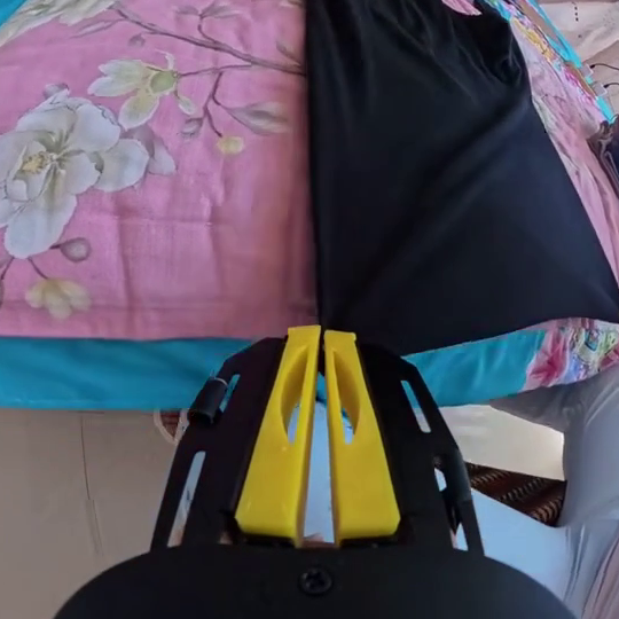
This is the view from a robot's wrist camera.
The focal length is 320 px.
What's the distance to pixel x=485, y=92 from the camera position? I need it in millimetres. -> 402
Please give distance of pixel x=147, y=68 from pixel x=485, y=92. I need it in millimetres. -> 476
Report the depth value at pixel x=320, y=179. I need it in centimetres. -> 25.5
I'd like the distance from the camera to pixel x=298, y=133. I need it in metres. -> 0.262
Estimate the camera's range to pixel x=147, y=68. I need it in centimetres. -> 21.6
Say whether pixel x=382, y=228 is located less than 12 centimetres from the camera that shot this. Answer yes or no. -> No
